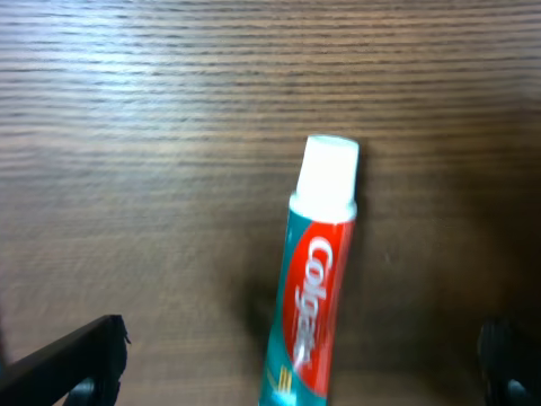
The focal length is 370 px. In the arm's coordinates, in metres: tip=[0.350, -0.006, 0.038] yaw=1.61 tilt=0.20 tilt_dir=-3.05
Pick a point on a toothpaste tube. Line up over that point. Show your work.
Toothpaste tube: at (321, 215)
Going straight down, the gripper lands at: (301, 290)
Offset right in the image: about 0.006 m
Offset up in the image: about 0.025 m
Image right, in the arm's axes = (cos(yaw), sin(yaw)) = (cos(1.61), sin(1.61)) = (-0.039, 0.999)
Image up, in the arm's axes = (-sin(yaw), cos(yaw)) = (-0.999, -0.039)
Move = offset right * image right + offset up * image up = 0.006 * (-0.039, 0.999) + 0.025 * (-0.999, -0.039) = (-0.025, 0.005) m
New position = tip + move = (0.350, -0.006) + (-0.025, 0.005) = (0.325, -0.001) m
Distance to move = sqrt((-0.025)^2 + 0.005^2) = 0.025 m
Lined up before moving (within 0.02 m)? 0.025 >= 0.02, so no
